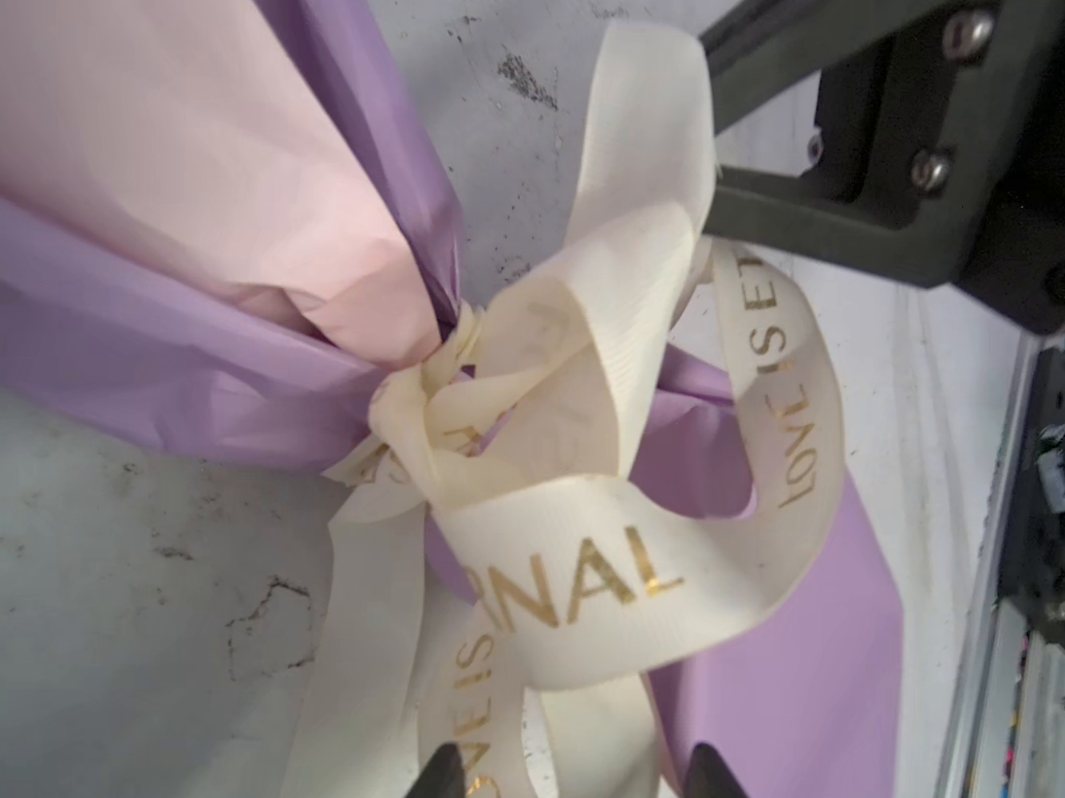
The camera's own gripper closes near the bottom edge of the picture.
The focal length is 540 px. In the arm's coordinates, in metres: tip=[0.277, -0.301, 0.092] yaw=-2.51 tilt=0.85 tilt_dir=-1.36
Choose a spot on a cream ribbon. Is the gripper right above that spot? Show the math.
Cream ribbon: at (575, 580)
Going straight down, the gripper lands at: (576, 783)
Offset right in the image: about -0.010 m
Offset up in the image: about 0.030 m
Image right, in the arm's axes = (cos(yaw), sin(yaw)) = (cos(-2.51), sin(-2.51)) = (-0.807, -0.590)
Image up, in the arm's axes = (-sin(yaw), cos(yaw)) = (0.590, -0.807)
Move = offset right * image right + offset up * image up = -0.010 * (-0.807, -0.590) + 0.030 * (0.590, -0.807) = (0.026, -0.018) m
Target = tip + move = (0.277, -0.301) + (0.026, -0.018) = (0.303, -0.319) m
Distance to move = sqrt(0.026^2 + (-0.018)^2) = 0.032 m
Lined up (within 0.02 m)? 0.032 >= 0.02, so no
